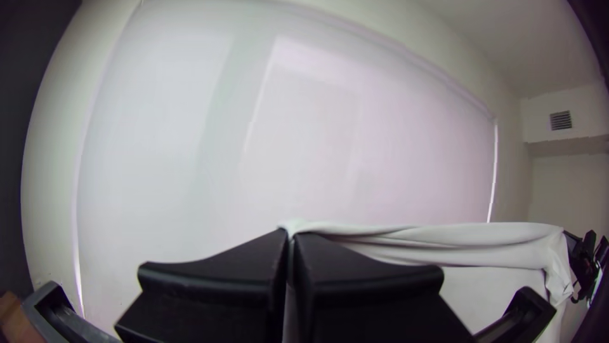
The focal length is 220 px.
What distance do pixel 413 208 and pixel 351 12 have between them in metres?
0.728

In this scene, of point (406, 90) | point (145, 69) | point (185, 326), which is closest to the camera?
point (185, 326)

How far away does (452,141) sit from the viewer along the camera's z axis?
0.672m

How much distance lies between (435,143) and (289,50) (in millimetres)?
589

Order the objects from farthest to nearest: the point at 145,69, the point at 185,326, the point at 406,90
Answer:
the point at 406,90 → the point at 145,69 → the point at 185,326

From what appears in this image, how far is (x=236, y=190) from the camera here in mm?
558

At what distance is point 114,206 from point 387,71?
3.209 ft

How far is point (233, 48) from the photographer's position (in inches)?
22.13

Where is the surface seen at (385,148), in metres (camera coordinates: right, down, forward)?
(0.290, -0.077, 0.628)

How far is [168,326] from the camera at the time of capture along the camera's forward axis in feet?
0.098

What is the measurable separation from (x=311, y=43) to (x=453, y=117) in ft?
2.026

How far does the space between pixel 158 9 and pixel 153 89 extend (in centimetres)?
36.0

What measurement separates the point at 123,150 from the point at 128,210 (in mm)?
179

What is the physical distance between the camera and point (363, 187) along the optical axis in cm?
61.4

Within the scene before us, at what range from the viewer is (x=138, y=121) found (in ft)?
1.694

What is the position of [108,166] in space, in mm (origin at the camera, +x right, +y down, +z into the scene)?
(-559, -23, 498)

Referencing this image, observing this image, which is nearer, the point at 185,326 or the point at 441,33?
the point at 185,326

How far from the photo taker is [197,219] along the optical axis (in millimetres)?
540

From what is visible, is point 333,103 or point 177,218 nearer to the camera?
point 177,218

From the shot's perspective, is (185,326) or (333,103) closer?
(185,326)

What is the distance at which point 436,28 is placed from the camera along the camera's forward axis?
0.672 m

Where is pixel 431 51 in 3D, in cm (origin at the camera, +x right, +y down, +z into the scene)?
(57.8, -50.8, 66.0)

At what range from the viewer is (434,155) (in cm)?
65.7
